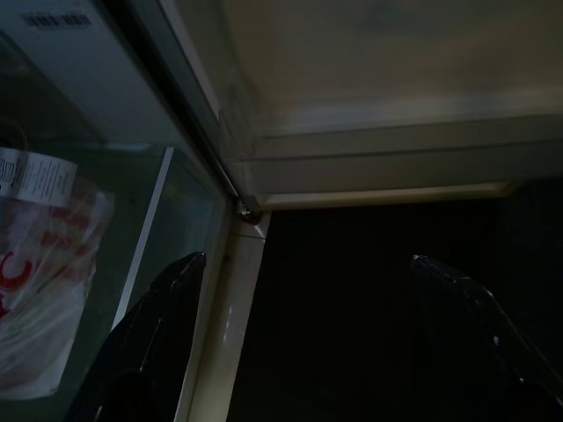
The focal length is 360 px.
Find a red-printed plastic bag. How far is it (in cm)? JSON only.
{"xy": [49, 243], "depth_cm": 40.1}
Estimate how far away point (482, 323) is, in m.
0.07
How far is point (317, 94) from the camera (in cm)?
44.8
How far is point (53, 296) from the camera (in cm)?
40.5
